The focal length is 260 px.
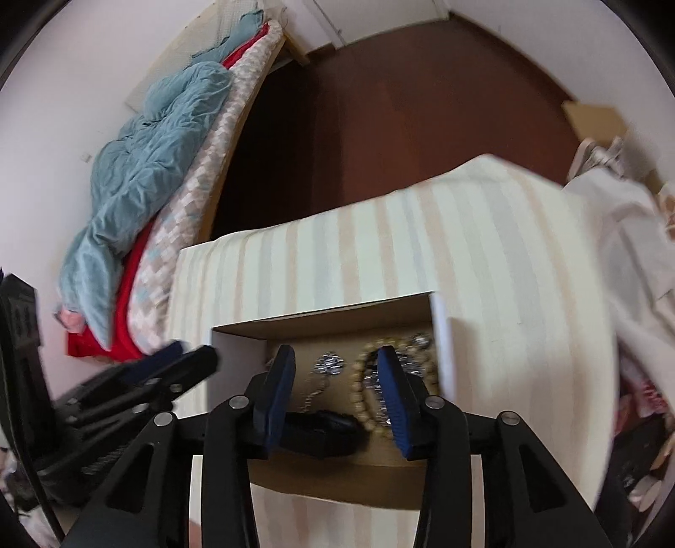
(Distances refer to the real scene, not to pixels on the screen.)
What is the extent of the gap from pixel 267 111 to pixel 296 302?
166.2 cm

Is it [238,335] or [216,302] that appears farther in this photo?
[216,302]

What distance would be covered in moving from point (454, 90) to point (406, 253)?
1.065 meters

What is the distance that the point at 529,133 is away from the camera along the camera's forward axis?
58.9cm

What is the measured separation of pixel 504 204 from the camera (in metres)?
0.182

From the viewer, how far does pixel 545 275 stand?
0.498 ft

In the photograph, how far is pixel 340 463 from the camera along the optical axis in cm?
18.3

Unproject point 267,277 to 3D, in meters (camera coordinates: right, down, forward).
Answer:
(-0.076, -0.010, 0.282)

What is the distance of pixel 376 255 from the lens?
22.7 centimetres

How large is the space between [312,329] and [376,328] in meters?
0.049

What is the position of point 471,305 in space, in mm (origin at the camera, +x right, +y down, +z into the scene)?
(102, 14, 177)

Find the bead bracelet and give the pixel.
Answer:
[363,401]

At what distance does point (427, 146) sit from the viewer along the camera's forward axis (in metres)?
0.758

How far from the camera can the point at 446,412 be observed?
0.224 ft

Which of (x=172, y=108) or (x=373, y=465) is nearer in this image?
(x=373, y=465)

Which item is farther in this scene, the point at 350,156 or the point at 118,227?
the point at 350,156

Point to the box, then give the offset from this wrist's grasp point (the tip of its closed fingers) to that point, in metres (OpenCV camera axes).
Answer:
[443,354], offset (0.050, -0.004, -0.016)

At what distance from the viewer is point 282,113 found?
1.266 metres

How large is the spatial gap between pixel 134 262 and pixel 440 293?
56.5 centimetres
